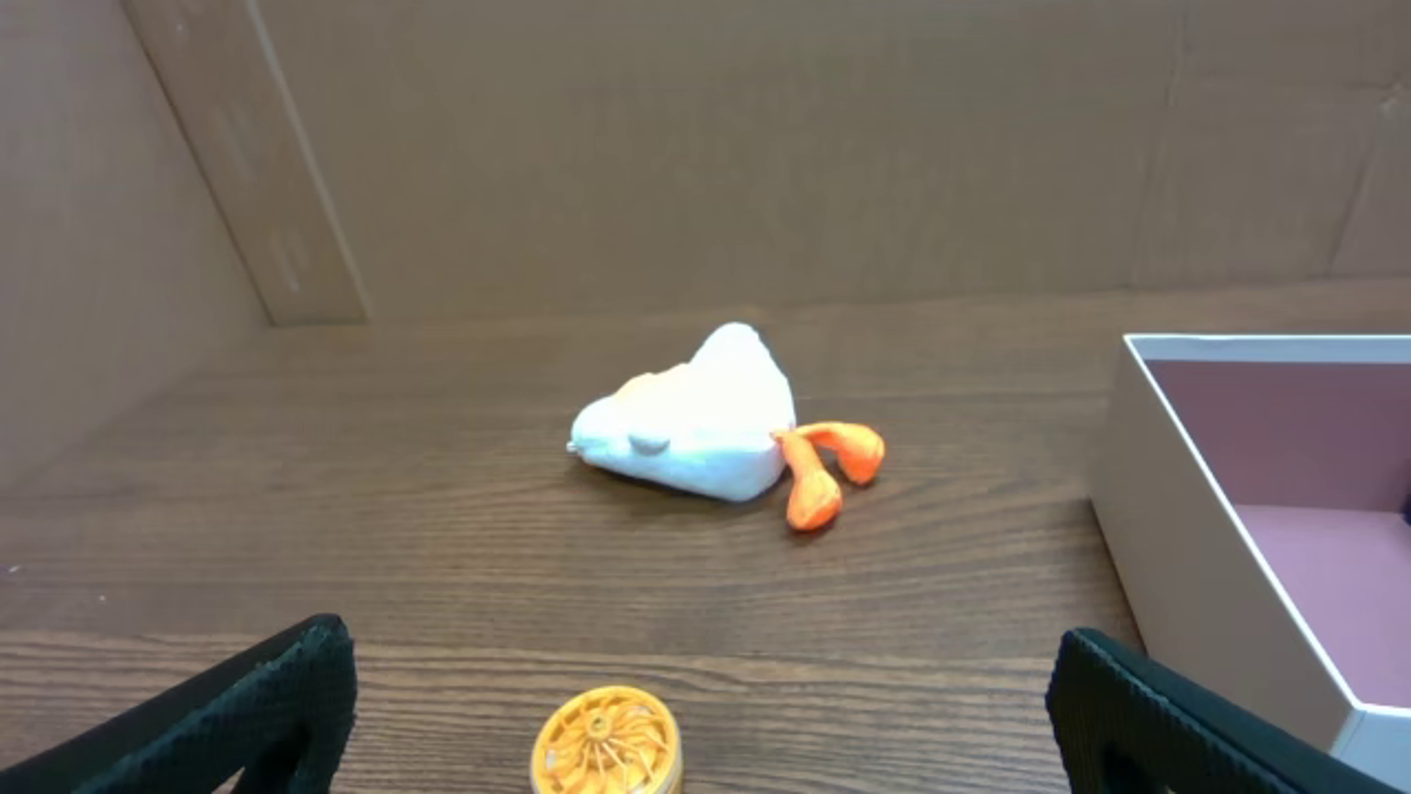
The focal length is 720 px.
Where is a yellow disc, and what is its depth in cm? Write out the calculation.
Position in the image: (609, 737)
Endpoints: (539, 739), (677, 739)
Apparent span = 677 − 539 = 138 px
Real span ≈ 4.9 cm
Distance = focal length × real span / apparent span = 720 × 4.9 / 138 = 25.6 cm
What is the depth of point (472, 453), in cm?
45.9
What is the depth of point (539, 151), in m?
0.573
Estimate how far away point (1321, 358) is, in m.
0.292
